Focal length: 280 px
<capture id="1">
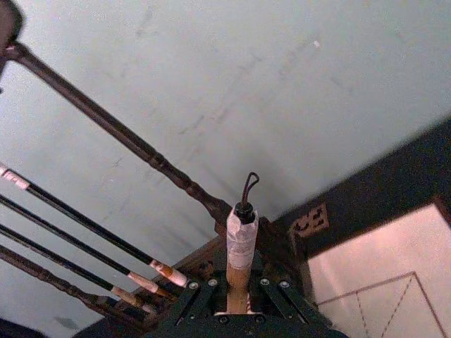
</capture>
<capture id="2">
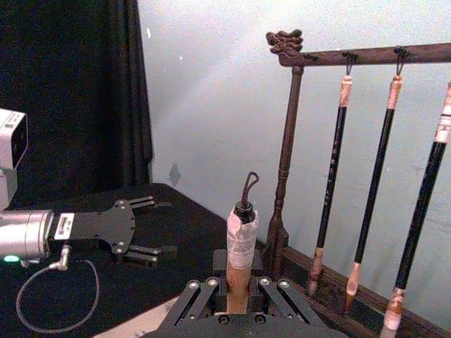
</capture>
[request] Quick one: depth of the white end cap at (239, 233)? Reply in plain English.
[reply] The depth of the white end cap at (239, 233) is 11.6 cm.
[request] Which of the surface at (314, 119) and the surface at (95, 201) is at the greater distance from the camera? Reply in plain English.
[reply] In this photo, of the surface at (314, 119) and the surface at (95, 201), the more distant one is the surface at (95, 201).
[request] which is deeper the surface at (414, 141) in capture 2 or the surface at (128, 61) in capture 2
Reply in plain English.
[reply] Checking the surface at (414, 141) in capture 2 against the surface at (128, 61) in capture 2, the farther from the camera turns out to be the surface at (128, 61) in capture 2.
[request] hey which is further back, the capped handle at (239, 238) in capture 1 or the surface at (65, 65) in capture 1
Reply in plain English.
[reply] For the capped handle at (239, 238) in capture 1 versus the surface at (65, 65) in capture 1, the deeper object is the surface at (65, 65) in capture 1.
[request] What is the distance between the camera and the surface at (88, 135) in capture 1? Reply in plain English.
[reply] The surface at (88, 135) in capture 1 is at a depth of 36.3 cm.
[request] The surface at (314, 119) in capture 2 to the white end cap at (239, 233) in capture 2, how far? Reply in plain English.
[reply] Measured in 3D, the distance from the surface at (314, 119) in capture 2 to the white end cap at (239, 233) in capture 2 is 37.0 cm.
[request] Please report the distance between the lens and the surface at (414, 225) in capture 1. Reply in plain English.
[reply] The camera sees the surface at (414, 225) in capture 1 at a depth of 24.2 cm.
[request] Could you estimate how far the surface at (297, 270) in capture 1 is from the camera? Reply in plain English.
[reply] The depth of the surface at (297, 270) in capture 1 is 28.4 cm.
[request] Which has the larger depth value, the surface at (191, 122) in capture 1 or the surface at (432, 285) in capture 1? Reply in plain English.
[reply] When the surface at (191, 122) in capture 1 and the surface at (432, 285) in capture 1 are compared by camera distance, the farther is the surface at (191, 122) in capture 1.
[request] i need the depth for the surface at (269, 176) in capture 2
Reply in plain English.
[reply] The surface at (269, 176) in capture 2 lies at roughly 53.8 cm from the camera.
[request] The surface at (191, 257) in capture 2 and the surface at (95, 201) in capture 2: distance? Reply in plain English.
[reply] The Euclidean distance from the surface at (191, 257) in capture 2 to the surface at (95, 201) in capture 2 measures 38.3 cm.
